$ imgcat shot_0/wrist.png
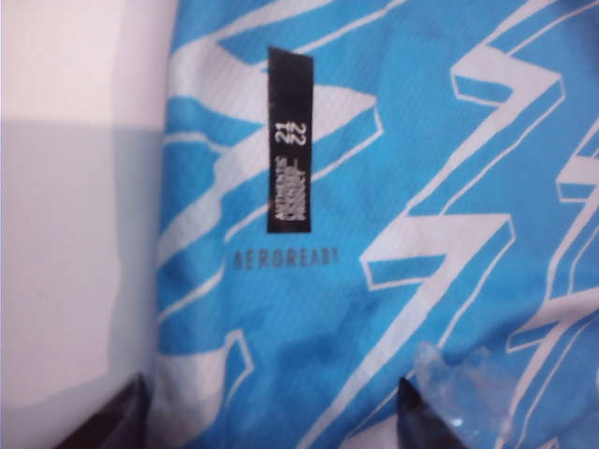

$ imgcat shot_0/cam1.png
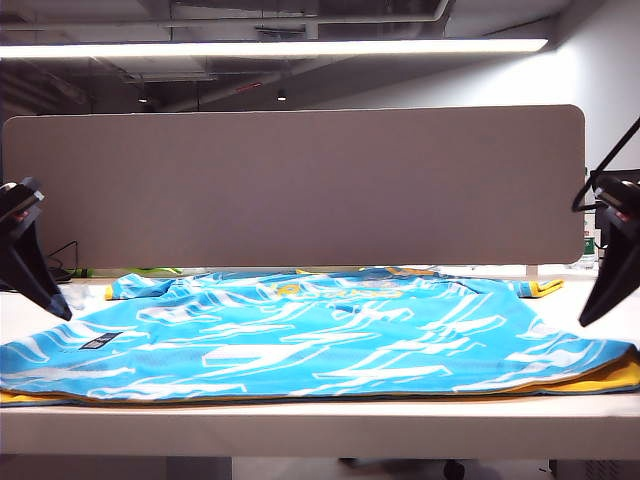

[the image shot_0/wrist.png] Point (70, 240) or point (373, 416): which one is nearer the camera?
point (70, 240)
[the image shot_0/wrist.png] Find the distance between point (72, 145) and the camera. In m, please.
0.092
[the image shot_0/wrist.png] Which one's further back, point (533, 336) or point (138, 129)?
point (533, 336)
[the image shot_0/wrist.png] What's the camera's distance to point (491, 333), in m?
0.176
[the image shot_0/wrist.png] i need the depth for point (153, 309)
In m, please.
0.104
